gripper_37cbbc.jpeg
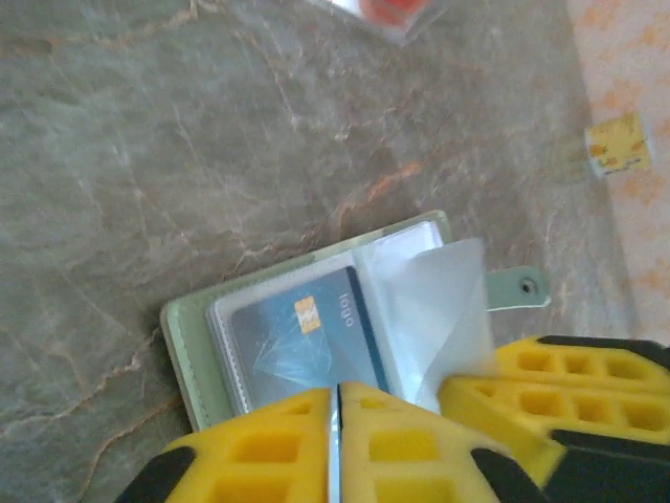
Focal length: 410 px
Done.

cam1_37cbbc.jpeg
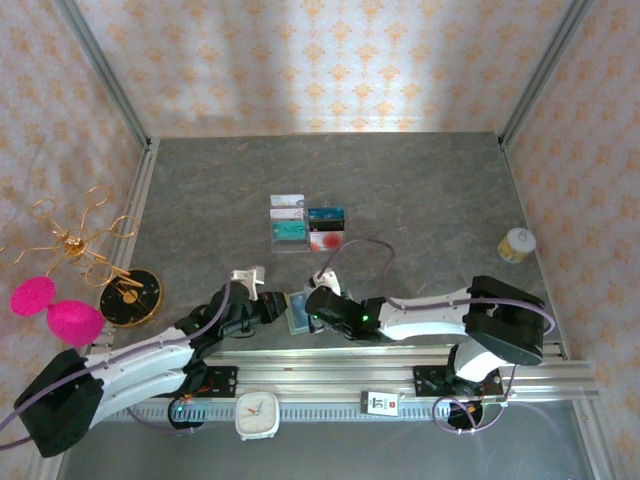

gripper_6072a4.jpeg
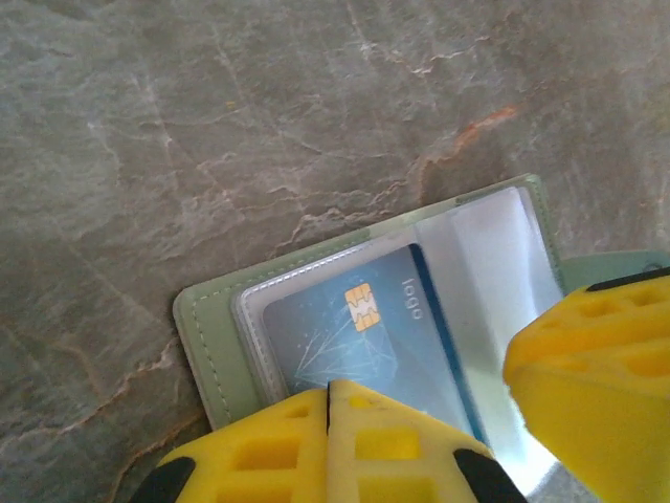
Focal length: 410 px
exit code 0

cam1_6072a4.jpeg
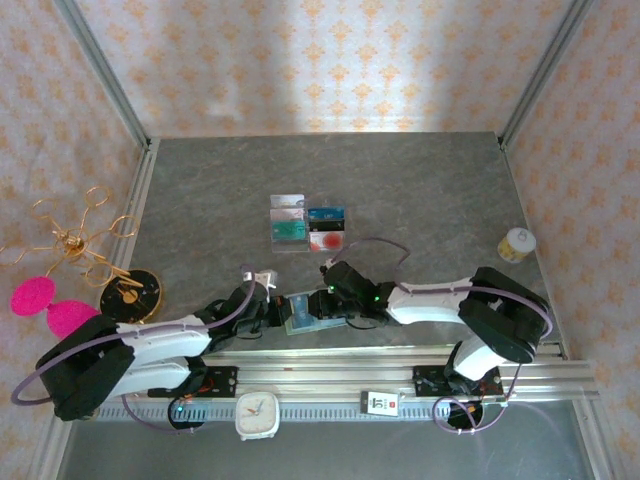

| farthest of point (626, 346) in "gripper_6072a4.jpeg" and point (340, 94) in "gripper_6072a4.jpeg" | point (340, 94) in "gripper_6072a4.jpeg" |
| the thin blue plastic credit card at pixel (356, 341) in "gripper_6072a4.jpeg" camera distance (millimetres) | 108 |
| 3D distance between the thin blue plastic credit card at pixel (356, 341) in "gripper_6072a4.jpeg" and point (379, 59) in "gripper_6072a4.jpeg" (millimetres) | 91 |
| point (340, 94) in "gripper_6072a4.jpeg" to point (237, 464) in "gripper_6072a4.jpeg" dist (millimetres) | 101 |
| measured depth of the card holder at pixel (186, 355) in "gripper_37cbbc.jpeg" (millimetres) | 114 |
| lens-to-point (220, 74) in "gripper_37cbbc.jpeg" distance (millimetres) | 146 |
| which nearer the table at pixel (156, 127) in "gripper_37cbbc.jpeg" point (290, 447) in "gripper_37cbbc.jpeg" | point (290, 447) in "gripper_37cbbc.jpeg" |
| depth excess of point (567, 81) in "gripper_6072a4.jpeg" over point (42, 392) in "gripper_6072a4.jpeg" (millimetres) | 150 |
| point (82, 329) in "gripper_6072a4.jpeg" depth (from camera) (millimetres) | 77 |
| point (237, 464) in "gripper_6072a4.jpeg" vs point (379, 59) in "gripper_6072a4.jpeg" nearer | point (237, 464) in "gripper_6072a4.jpeg" |
